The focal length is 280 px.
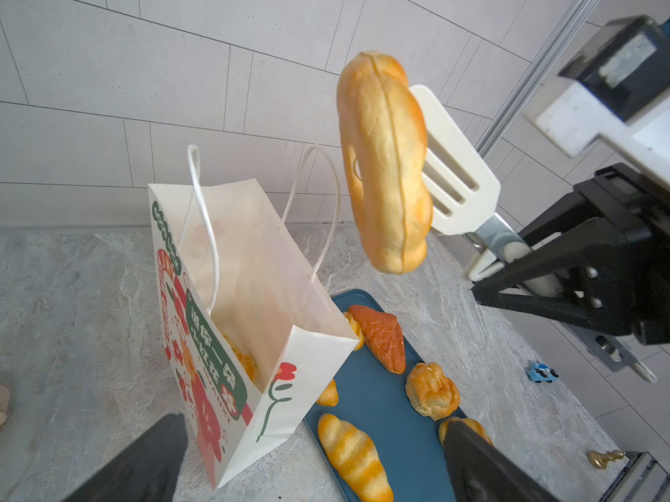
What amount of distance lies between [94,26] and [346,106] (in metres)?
0.47

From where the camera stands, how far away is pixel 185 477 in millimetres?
316

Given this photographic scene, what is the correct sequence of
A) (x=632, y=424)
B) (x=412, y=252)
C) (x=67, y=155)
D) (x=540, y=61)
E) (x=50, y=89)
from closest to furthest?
(x=412, y=252) < (x=50, y=89) < (x=67, y=155) < (x=632, y=424) < (x=540, y=61)

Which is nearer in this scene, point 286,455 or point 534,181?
point 286,455

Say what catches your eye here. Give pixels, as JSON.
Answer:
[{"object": "bag", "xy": [243, 360]}]

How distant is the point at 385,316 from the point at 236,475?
13.55 inches

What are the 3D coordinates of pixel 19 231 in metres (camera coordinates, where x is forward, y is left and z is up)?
(0.448, 0.545, 0.032)

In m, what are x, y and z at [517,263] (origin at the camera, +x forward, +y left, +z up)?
(0.186, -0.115, -0.008)

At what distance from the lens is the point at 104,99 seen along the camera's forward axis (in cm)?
41.9

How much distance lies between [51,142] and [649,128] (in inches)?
25.85

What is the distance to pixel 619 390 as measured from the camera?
2.180 ft

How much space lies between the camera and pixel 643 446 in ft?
2.08

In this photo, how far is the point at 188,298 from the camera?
0.22m

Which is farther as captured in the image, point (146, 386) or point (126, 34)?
point (126, 34)

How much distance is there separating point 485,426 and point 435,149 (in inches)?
22.50

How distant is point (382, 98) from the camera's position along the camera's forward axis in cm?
10.9

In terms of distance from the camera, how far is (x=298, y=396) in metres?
0.25

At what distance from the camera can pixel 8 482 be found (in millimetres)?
256
